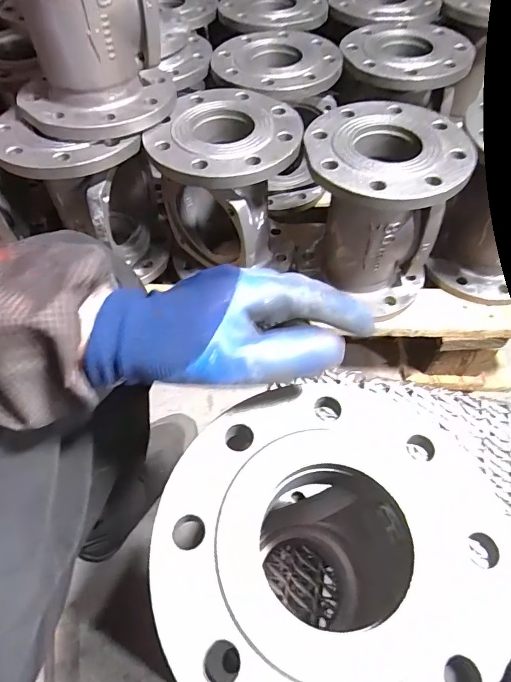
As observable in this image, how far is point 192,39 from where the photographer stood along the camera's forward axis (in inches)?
26.51

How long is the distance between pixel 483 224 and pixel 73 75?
55.7 cm

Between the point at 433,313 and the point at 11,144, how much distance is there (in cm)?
60.0

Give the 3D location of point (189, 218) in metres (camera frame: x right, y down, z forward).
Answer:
(-0.097, -0.181, 0.635)

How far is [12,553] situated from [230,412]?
18.4cm

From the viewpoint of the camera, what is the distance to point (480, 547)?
0.765ft

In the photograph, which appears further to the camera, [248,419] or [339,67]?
[339,67]

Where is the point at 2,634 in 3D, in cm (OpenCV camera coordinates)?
(-17.7, 20.5, 30.1)

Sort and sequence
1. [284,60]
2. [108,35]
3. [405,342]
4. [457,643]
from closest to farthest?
[457,643] → [108,35] → [284,60] → [405,342]

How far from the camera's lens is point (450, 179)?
45.7 cm

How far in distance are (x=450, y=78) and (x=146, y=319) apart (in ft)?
1.910

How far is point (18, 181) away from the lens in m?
0.707

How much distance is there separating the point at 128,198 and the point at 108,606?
23.49 inches

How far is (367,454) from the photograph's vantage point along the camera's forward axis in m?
0.261

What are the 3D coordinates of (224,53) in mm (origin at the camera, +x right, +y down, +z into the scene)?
(-47, -435, 650)

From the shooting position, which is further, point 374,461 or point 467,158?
point 467,158

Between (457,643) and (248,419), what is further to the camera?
(248,419)

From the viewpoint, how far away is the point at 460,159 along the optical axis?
0.477 m

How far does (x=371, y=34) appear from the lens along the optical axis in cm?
66.6

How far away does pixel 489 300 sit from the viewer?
2.062ft

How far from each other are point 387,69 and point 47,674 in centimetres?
90.2

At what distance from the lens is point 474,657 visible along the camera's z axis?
20.4 cm

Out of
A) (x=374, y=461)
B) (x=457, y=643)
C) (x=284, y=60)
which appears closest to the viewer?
(x=457, y=643)
